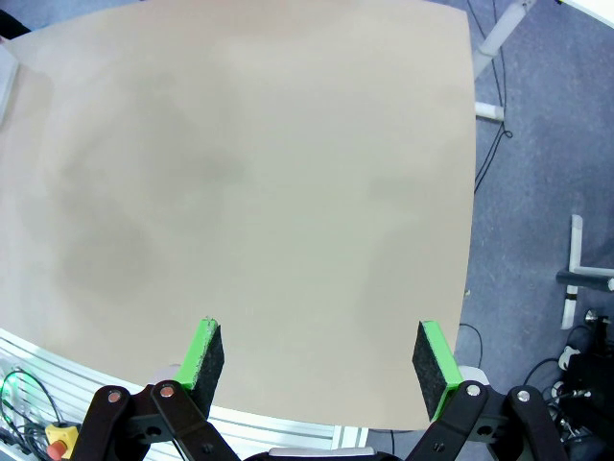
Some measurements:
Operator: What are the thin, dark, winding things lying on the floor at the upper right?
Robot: Cables
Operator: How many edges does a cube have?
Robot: Twelve
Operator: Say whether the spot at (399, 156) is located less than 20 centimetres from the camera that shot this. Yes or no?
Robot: No.
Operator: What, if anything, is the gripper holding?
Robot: Nothing
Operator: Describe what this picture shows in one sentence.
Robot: A robot gripper's two open, green-edged fingers are seen from above over an empty beige tabletop, with a blue-grey floor, cables and some equipment around it.
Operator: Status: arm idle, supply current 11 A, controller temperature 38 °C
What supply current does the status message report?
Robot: 11 A
